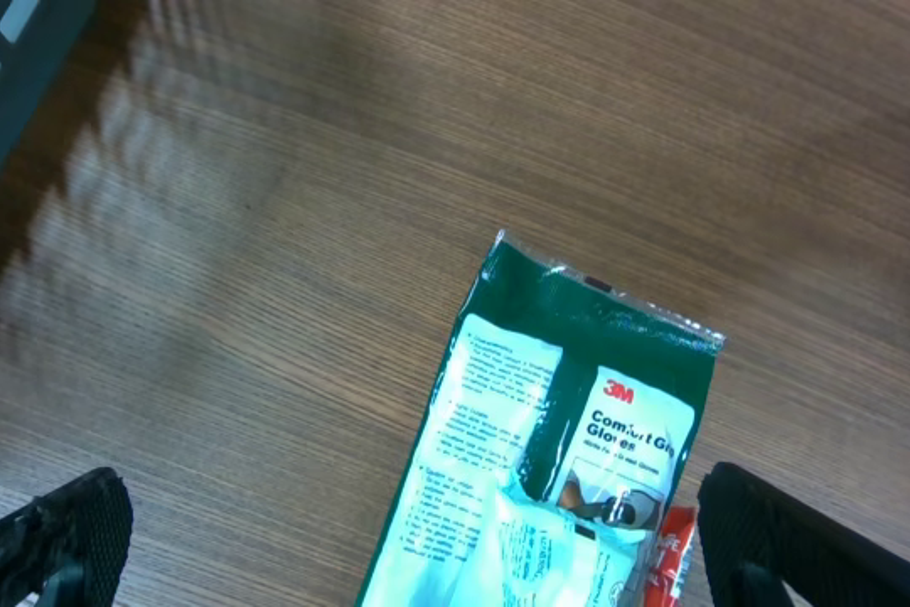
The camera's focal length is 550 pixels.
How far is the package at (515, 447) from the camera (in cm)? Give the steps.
True size ~ 12.6 cm
Endpoints: (426, 416), (667, 501)
Size in the image = sqrt((667 - 426)**2 + (501 - 416)**2) = 256 px
Distance = focal length * true size / size in the image = 550 * 12.6 / 256 = 27.1 cm
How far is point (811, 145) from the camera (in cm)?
32.3
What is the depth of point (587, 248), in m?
0.300
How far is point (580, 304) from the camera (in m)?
0.282
